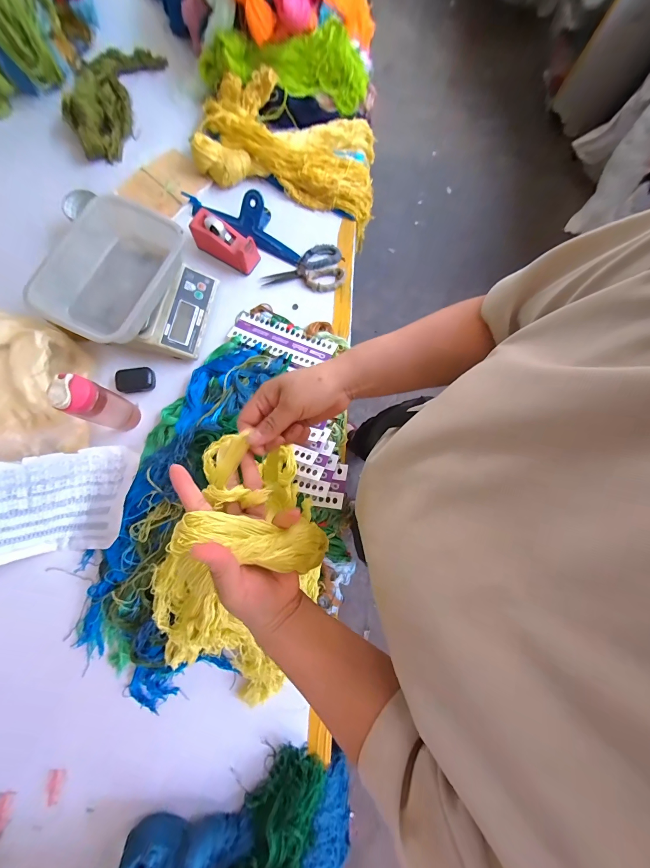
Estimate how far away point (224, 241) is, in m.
0.695
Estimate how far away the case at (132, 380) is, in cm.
67.9
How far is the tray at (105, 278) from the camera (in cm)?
63.2
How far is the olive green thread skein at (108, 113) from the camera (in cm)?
80.0
